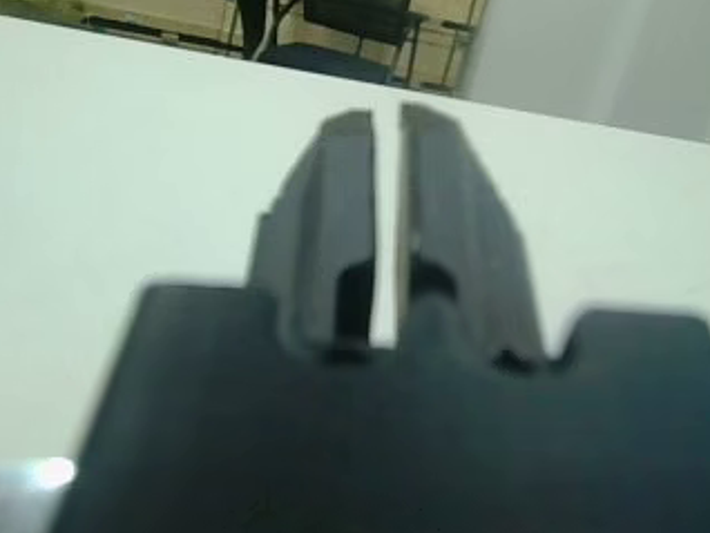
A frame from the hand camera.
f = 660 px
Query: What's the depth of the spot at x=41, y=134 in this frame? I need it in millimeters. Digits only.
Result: 371
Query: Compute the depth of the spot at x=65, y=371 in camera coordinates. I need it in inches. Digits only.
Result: 8.4
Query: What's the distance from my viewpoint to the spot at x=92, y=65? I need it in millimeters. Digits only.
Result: 516
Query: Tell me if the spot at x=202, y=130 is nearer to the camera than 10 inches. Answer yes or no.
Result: No
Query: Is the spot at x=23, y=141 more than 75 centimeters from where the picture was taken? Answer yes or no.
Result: No
